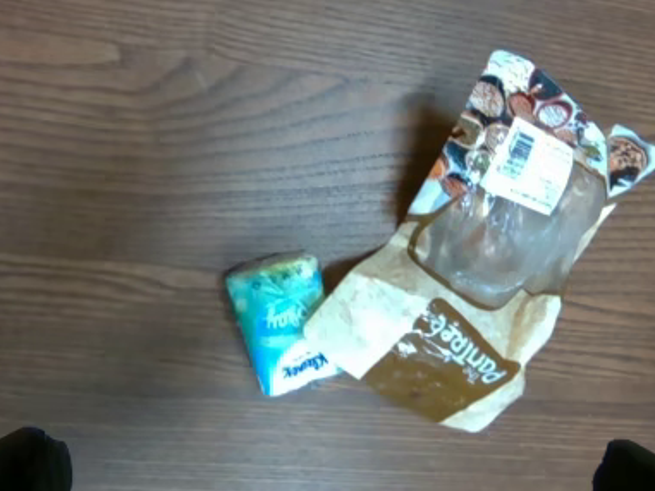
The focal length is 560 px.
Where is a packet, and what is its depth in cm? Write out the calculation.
Location: (434, 321)
Edges: (388, 397), (581, 111)
Span in the image = √((581 − 388)² + (397 − 111)²) = 345 px
Real span ≈ 18.9 cm
Depth = focal length × real span / span in the image = 560 × 18.9 / 345 = 30.7 cm
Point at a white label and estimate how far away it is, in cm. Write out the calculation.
Location: (525, 177)
Edges: (514, 200), (547, 134)
Span in the image = √((547 − 514)² + (200 − 134)²) = 74 px
Real span ≈ 3.8 cm
Depth = focal length × real span / span in the image = 560 × 3.8 / 74 = 28.8 cm
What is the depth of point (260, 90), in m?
0.326
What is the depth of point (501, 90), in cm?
27.8
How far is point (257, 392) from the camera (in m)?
0.344
